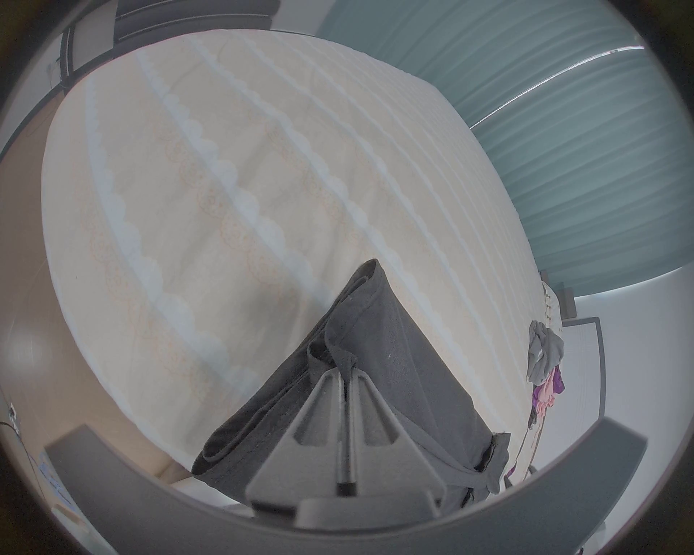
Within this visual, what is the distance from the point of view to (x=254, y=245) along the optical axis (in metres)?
0.116

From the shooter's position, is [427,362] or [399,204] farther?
[399,204]

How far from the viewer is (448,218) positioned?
0.261 m

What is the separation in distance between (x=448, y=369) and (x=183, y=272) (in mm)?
266

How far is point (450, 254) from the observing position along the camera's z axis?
24.0 centimetres

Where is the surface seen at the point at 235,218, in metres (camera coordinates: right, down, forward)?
(-0.074, -0.039, 0.111)

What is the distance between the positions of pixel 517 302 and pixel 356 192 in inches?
21.77

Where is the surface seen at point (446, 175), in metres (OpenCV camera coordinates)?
(0.190, -0.193, 0.302)

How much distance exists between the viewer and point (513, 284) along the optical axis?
0.412 m

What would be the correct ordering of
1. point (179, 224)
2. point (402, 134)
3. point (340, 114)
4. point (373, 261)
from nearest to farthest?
point (179, 224) → point (373, 261) → point (340, 114) → point (402, 134)

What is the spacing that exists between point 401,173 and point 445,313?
18.5 cm

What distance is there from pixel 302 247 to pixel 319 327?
0.058 m

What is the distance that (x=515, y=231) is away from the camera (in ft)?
2.077

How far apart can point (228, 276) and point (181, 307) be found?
34 mm

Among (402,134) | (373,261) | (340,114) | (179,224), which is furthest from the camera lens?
(402,134)

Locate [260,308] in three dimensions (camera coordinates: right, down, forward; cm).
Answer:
(-5.4, 1.9, 11.1)

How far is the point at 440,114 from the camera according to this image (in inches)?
18.32

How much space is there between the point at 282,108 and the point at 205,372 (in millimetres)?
236

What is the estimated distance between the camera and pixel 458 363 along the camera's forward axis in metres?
0.204

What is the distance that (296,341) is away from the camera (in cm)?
11.8

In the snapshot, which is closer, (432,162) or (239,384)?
(239,384)

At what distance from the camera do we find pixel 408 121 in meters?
0.288

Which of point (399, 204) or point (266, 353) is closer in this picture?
point (266, 353)
